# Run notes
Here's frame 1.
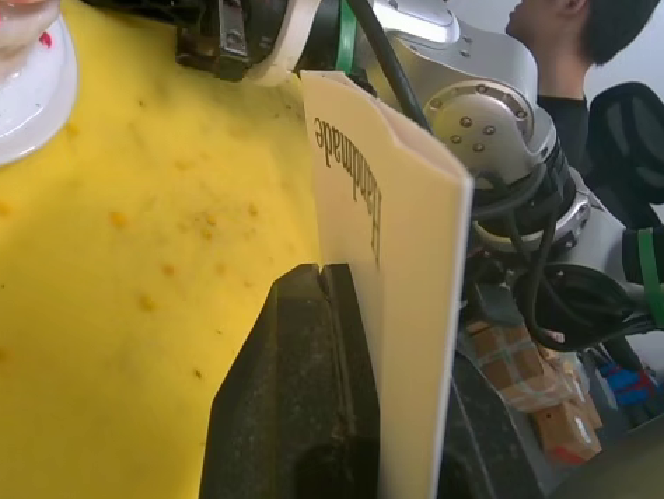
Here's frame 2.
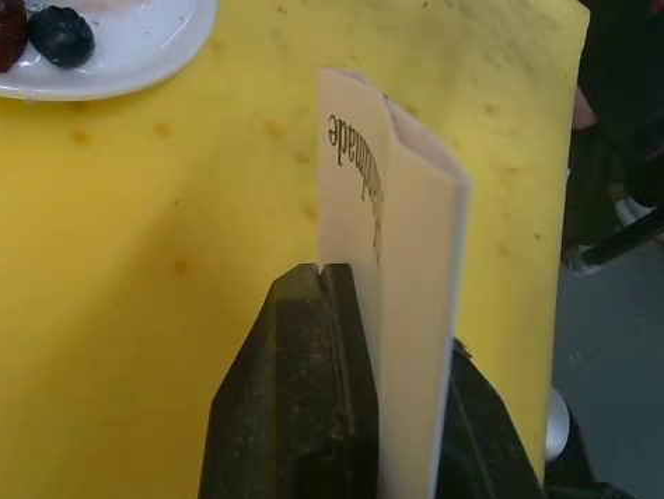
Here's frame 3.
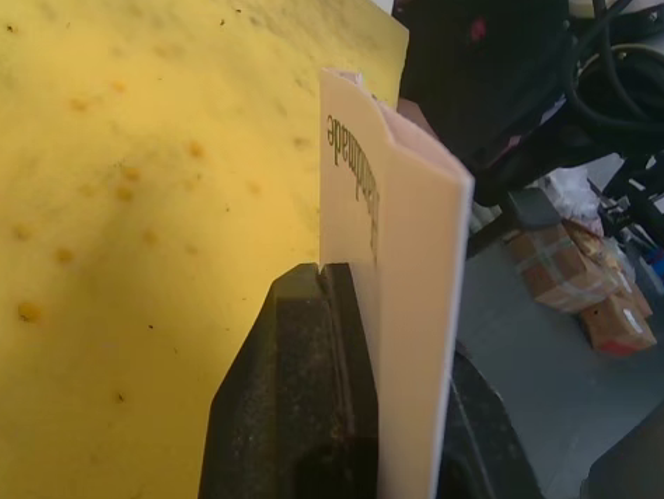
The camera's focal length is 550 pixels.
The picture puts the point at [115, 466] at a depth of 4.3 inches.
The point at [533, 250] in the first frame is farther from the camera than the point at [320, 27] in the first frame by 3.4 inches.
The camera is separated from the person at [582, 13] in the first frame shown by 36.1 inches.
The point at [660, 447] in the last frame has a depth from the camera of 8.1 inches.
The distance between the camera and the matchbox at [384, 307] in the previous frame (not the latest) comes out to 2.4 inches.
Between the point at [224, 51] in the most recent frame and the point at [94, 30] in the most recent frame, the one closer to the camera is the point at [94, 30] in the most recent frame.
